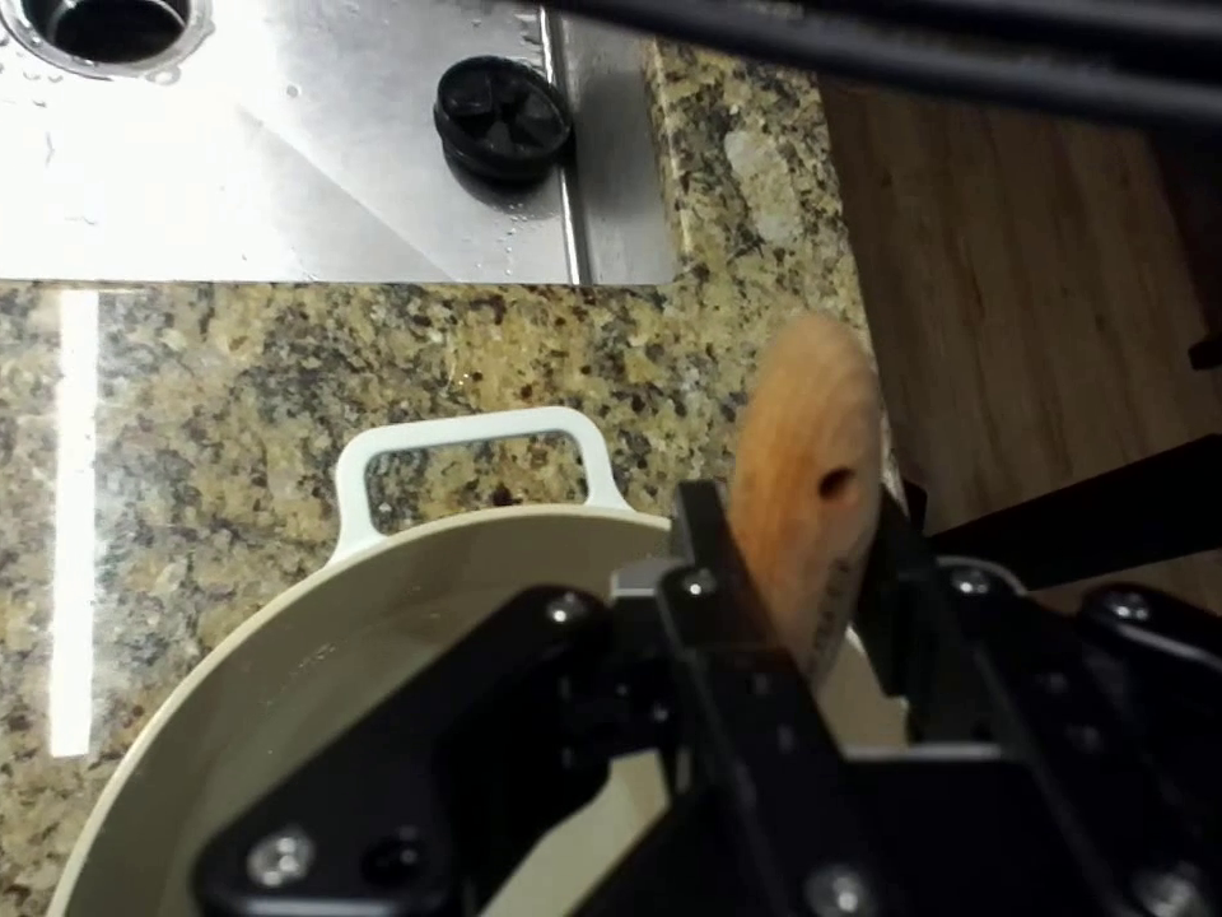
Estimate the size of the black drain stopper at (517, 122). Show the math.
Actual size ≈ 8.6 cm
Edges: (434, 110), (571, 130)
Size in pixels = √((571 − 434)² + (130 − 110)²) = 138 px
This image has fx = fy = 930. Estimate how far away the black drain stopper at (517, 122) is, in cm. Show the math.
Distance from the camera = focal length × actual size ÷ size in pixels = 930 × 8.6 ÷ 138 = 58.0 cm
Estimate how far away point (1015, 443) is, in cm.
153.8
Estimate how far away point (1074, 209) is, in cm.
171.0
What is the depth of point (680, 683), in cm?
11.1
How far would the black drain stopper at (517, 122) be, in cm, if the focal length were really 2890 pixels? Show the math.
Distance from the camera = focal length × actual size ÷ size in pixels = 2890 × 8.6 ÷ 138 = 180.1 cm
